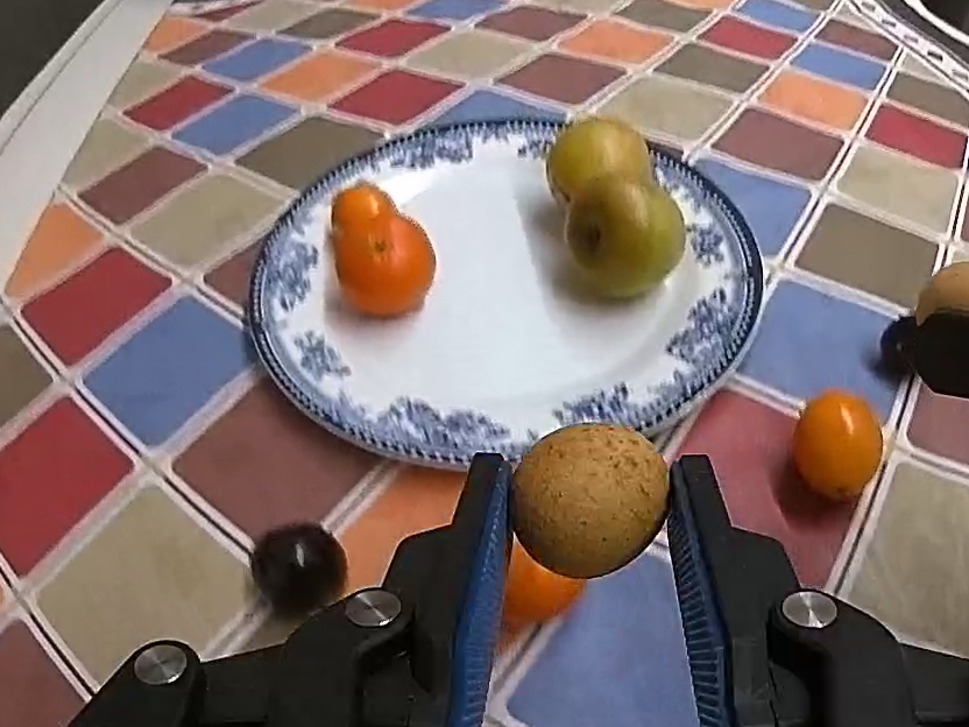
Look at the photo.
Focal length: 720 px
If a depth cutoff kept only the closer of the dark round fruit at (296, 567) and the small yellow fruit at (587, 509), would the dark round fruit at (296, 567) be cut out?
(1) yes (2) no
(1)
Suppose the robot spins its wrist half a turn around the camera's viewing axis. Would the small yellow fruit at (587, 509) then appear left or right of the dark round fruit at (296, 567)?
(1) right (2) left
(2)
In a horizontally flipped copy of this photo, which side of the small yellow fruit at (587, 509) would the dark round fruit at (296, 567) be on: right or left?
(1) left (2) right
(2)
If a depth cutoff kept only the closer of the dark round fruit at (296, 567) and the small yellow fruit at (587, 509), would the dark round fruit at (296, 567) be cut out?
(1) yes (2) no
(1)
